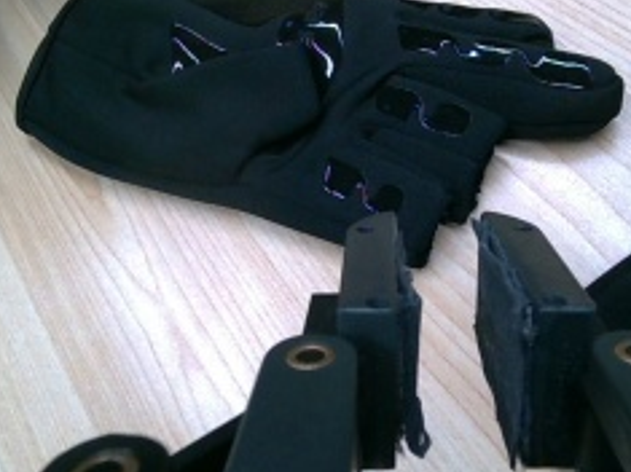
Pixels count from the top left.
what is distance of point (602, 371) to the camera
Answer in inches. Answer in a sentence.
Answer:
Seen from the camera, point (602, 371) lies at a depth of 2.5 inches.
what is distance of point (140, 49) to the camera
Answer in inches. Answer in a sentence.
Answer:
Seen from the camera, point (140, 49) lies at a depth of 9.2 inches.
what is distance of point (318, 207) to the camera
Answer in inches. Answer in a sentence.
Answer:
Seen from the camera, point (318, 207) lies at a depth of 7.3 inches.
